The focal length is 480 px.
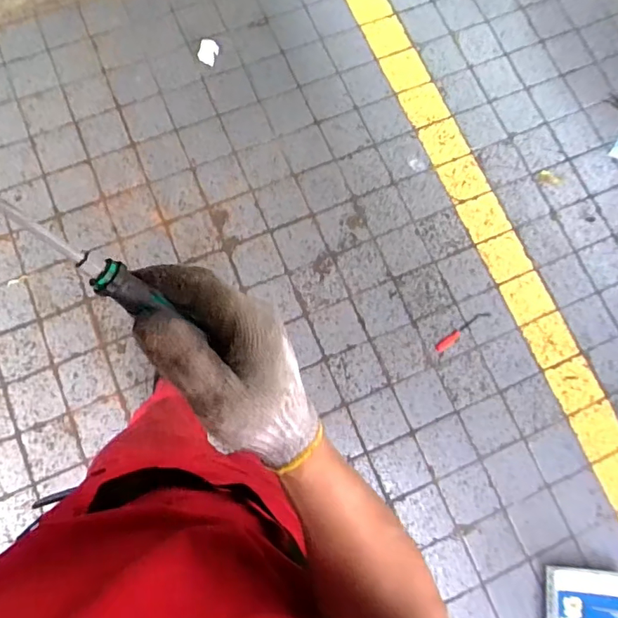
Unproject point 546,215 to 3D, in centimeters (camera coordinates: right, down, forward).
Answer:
(78.7, -31.1, 158.7)

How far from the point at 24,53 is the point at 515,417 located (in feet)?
6.848

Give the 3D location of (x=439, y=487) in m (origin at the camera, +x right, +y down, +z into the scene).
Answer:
(0.404, 0.551, 1.474)

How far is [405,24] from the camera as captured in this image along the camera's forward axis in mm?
1768

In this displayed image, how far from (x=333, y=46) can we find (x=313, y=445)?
1.753 m

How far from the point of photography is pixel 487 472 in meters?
1.500

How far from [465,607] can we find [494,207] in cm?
125.0

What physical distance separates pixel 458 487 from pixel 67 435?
1.197 m

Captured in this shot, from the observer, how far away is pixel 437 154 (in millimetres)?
1659

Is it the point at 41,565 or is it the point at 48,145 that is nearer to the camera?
the point at 41,565

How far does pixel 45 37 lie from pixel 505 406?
6.658ft

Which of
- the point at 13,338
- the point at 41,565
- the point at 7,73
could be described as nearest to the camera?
the point at 41,565

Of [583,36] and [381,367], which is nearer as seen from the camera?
[381,367]

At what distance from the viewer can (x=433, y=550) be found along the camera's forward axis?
143.5cm

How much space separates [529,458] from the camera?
1498 mm

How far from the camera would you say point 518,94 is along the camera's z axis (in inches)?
66.67

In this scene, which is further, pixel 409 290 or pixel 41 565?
pixel 409 290

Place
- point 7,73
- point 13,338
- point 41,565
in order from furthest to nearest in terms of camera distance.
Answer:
point 7,73, point 13,338, point 41,565

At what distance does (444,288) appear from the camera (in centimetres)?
156.9

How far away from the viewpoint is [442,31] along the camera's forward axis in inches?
69.97

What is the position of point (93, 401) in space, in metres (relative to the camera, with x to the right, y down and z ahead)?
(-0.658, 0.281, 1.455)

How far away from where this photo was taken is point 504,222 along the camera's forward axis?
5.272 ft

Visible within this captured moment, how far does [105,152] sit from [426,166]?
1088 mm
